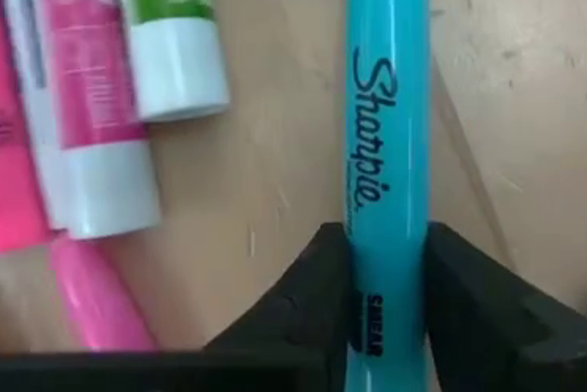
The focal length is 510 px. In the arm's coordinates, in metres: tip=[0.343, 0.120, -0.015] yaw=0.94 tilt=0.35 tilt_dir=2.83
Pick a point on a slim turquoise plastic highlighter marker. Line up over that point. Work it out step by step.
Slim turquoise plastic highlighter marker: pixel (384, 103)
Going straight down, the gripper lands at: (385, 241)
Gap right in the image ≈ 0.000 m
Gap up in the image ≈ 0.027 m
Image right, in the arm's axes = (cos(yaw), sin(yaw)) = (cos(0.94), sin(0.94)) = (0.590, 0.808)
Image up, in the arm's axes = (-sin(yaw), cos(yaw)) = (-0.808, 0.590)
Move = gap right × image right + gap up × image up = 0.000 × (0.590, 0.808) + 0.027 × (-0.808, 0.590) = (-0.022, 0.016) m
New position = tip + move = (0.343, 0.120) + (-0.022, 0.016) = (0.321, 0.136) m
Distance to move = √((-0.022)² + 0.016²) = 0.027 m
Lined up before moving (within 0.02 m)? 0.027 ≥ 0.02, so no
